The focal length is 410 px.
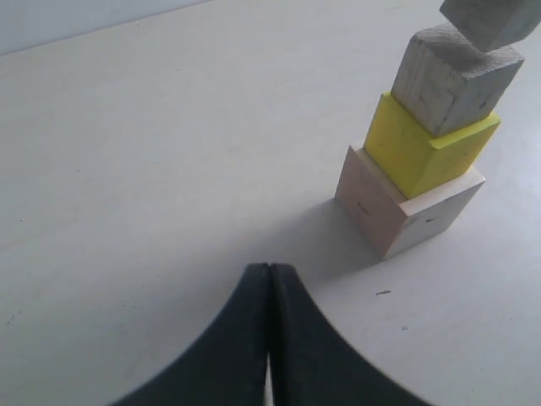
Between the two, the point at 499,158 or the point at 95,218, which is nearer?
the point at 95,218

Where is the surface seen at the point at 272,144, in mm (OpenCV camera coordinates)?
(4, -44, 458)

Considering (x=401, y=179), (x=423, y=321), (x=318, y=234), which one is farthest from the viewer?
(x=318, y=234)

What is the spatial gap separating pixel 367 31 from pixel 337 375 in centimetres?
58.6

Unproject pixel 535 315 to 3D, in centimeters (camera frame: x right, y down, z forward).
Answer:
(22.6, 11.1, 35.6)

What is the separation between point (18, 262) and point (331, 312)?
10.83 inches

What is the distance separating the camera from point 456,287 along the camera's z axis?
1.207ft

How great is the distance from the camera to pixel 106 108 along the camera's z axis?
18.92 inches

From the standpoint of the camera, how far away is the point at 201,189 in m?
0.419

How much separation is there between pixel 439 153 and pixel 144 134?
0.311m

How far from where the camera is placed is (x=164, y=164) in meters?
0.436

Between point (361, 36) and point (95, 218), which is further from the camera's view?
point (361, 36)

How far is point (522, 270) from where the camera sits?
380mm

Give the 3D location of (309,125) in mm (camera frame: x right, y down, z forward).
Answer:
(47, -67, 477)

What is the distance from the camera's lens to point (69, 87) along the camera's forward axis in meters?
0.498

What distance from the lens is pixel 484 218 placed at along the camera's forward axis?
0.411 meters

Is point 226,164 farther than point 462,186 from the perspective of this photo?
Yes

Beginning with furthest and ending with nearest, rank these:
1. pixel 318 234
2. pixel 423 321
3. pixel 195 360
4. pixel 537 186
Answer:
pixel 537 186 > pixel 318 234 > pixel 423 321 > pixel 195 360

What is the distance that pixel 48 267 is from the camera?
0.365 meters

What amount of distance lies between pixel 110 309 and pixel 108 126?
0.210 metres

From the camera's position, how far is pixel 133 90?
500 mm

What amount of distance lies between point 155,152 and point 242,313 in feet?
1.247
